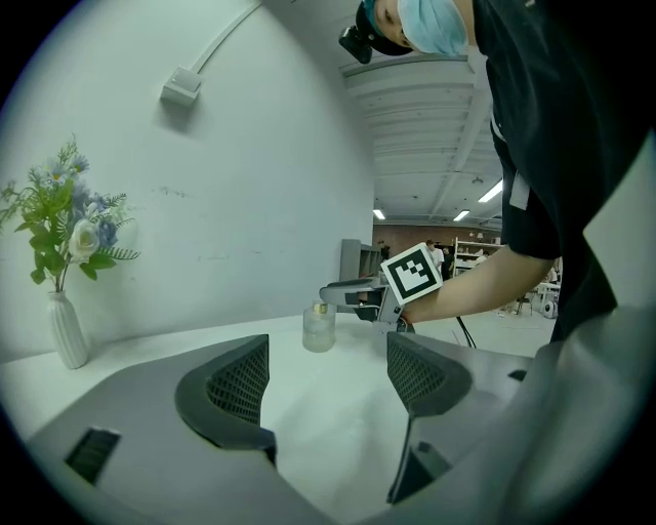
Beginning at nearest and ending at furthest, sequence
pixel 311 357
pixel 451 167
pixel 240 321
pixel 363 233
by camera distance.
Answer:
pixel 311 357 < pixel 240 321 < pixel 363 233 < pixel 451 167

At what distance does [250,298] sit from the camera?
0.495 metres

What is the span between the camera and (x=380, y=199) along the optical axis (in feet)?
13.876

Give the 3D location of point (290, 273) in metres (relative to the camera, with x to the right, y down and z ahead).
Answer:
(-0.172, 0.060, 0.678)

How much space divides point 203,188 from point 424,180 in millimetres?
4084

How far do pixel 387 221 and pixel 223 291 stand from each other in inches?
185.92

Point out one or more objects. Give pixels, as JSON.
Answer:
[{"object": "vase", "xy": [69, 328]}]

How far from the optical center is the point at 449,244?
4235 mm

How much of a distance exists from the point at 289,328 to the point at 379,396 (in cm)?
28.3

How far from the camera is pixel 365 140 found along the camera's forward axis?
1.649 metres

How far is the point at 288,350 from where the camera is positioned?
0.298 m

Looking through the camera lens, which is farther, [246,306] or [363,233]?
[363,233]

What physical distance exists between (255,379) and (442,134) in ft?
10.151

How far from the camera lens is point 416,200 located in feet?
12.931

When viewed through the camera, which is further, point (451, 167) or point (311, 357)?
point (451, 167)

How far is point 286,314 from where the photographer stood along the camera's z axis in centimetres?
66.6

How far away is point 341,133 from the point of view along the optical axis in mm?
1048

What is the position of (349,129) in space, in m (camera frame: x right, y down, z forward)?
(0.183, -1.195, 1.167)
